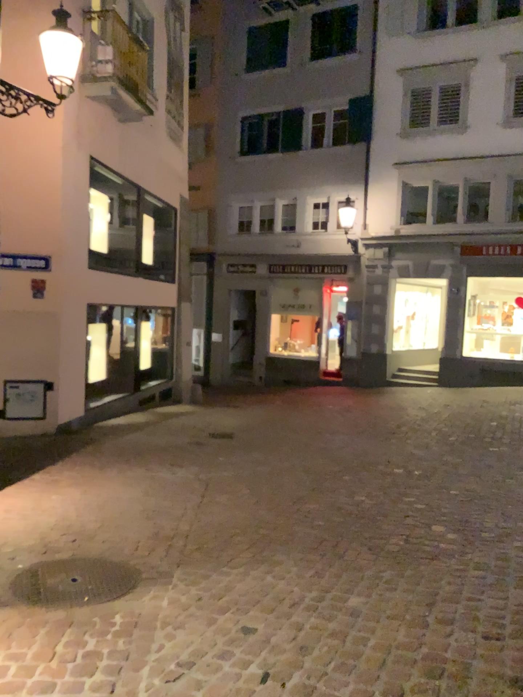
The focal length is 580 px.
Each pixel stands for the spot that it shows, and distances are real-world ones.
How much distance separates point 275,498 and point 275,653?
2.38m

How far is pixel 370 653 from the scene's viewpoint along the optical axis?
7.73 ft

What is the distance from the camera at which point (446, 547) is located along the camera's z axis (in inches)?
136

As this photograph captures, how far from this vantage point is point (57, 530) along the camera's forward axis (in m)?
3.96

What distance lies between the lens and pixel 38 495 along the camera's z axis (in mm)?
4754

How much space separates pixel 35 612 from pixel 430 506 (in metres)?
2.77

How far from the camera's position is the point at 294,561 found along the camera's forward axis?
11.1 ft

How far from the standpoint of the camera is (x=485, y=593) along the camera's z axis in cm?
282

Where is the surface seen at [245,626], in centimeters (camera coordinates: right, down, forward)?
(-7, 129, 264)

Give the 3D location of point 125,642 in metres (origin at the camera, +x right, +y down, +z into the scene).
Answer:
(-0.59, 1.32, 2.54)

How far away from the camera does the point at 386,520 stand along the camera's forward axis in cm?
406

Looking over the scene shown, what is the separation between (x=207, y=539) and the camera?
152 inches

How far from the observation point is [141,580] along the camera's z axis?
3199 mm

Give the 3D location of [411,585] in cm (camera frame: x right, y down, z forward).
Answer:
(77, 124, 296)
